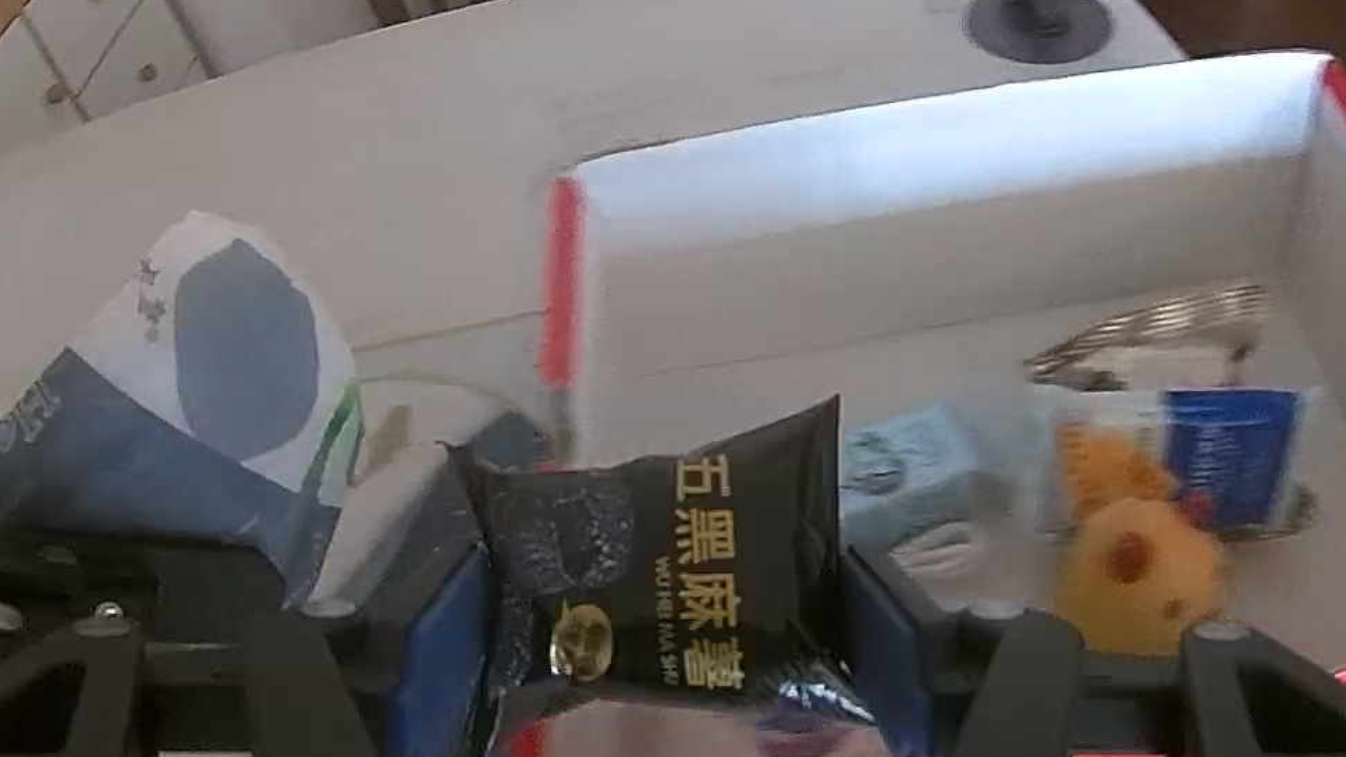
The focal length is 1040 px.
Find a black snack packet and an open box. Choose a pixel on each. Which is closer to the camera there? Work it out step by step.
Black snack packet: pixel (677, 557), depth ≈ 13.4 cm
Open box: pixel (969, 195), depth ≈ 35.4 cm
Depths: 13.4 < 35.4
Closer: black snack packet
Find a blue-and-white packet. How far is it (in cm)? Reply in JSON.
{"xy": [1233, 445], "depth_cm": 27.4}
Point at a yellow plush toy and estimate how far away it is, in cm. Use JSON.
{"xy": [1136, 557], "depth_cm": 24.8}
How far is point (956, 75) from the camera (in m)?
0.511
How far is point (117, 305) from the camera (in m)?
0.148
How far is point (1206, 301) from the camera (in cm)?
32.7
